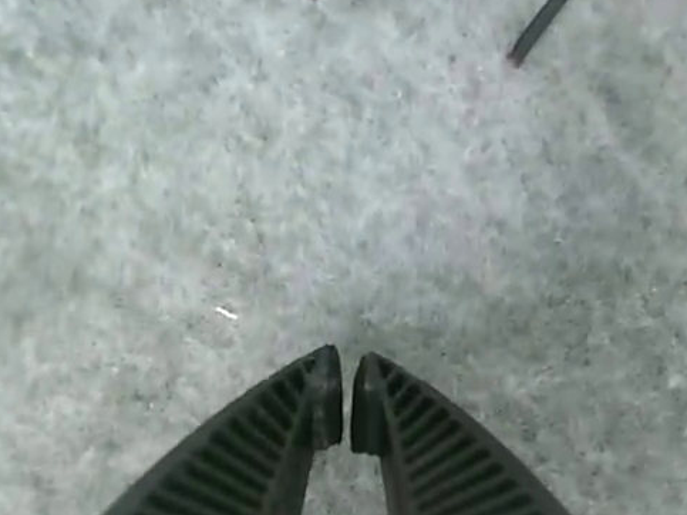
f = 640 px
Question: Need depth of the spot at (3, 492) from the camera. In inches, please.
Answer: about 5.3in

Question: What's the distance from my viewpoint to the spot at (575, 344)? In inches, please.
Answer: about 5.7in

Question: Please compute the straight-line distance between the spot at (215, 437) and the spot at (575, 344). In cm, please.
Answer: about 8.5cm

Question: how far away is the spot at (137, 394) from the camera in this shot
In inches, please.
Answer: about 5.4in

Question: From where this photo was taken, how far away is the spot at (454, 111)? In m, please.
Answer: about 0.141m

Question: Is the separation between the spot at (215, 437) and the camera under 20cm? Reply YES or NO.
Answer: YES

